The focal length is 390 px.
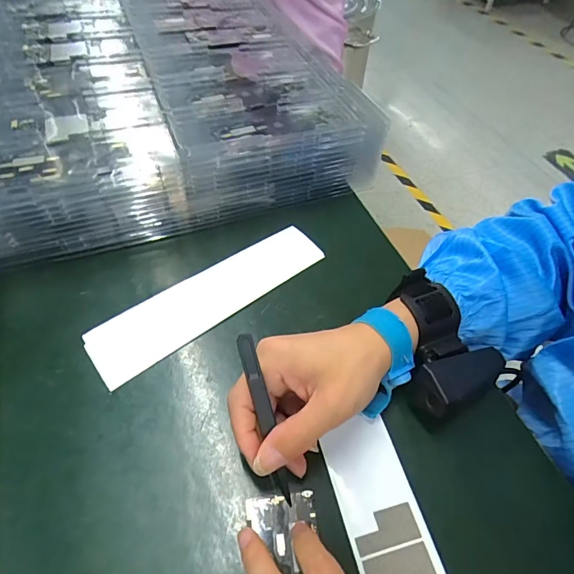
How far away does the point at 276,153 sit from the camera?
0.384 m

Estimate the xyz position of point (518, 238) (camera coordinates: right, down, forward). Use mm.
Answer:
(187, -39, 318)

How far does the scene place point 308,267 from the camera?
373mm

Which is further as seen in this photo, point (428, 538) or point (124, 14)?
point (124, 14)

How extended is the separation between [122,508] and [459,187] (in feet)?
5.523

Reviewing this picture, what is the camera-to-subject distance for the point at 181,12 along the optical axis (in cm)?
56.5

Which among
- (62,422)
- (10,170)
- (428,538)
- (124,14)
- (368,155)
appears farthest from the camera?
(124,14)

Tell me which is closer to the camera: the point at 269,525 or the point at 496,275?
the point at 269,525

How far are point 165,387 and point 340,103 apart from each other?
0.342m

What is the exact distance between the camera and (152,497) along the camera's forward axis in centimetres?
25.2

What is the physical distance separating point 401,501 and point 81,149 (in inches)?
15.39

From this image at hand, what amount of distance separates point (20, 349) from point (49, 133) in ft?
0.680

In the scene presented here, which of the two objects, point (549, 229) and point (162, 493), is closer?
point (162, 493)

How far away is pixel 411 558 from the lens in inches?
9.24

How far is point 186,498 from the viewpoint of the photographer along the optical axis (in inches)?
9.94

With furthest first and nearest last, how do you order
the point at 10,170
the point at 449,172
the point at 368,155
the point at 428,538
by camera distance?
the point at 449,172, the point at 368,155, the point at 10,170, the point at 428,538

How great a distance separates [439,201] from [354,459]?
4.762ft

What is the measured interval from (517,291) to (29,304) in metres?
0.391

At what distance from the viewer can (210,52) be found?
49.0cm

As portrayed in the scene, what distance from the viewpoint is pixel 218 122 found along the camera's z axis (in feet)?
1.316

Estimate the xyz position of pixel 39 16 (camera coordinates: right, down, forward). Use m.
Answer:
(-0.328, -0.359, 0.524)

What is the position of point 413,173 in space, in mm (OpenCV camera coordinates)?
(510, -458, 1599)

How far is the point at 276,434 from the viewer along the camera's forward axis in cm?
23.1
